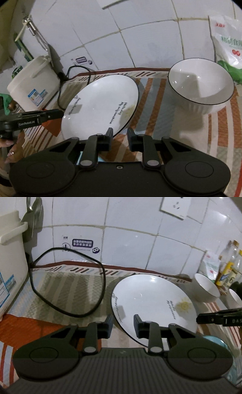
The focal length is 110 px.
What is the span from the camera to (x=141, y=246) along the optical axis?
31.8 centimetres

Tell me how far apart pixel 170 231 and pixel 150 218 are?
2.98 inches

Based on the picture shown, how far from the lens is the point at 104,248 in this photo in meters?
0.31

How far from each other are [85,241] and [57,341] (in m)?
0.29

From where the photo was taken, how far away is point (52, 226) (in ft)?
0.77

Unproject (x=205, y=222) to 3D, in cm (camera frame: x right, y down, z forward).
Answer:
(28.9, -23.3, 25.3)

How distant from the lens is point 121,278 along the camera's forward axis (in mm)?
314

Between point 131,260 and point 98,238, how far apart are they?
122 mm

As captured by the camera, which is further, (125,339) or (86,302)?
(86,302)

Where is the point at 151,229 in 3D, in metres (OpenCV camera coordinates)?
(0.084, -0.172, 0.282)

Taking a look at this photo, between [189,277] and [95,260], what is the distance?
1.245 feet

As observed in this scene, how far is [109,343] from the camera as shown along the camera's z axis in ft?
0.59

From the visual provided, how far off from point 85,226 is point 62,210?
8.6 cm

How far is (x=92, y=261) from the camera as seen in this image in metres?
0.33

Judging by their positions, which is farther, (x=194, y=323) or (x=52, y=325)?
(x=194, y=323)

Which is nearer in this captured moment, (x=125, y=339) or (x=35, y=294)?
(x=125, y=339)

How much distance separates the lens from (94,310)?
0.22m

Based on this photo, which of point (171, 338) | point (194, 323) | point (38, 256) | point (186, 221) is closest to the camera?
point (171, 338)

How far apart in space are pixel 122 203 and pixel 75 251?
0.623 ft

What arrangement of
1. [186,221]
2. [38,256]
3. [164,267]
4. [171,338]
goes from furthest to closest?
[164,267], [38,256], [186,221], [171,338]

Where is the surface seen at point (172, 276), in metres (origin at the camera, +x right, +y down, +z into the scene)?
(0.191, -0.050, 0.390)

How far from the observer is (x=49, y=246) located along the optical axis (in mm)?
275

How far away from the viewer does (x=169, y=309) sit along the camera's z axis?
253 millimetres
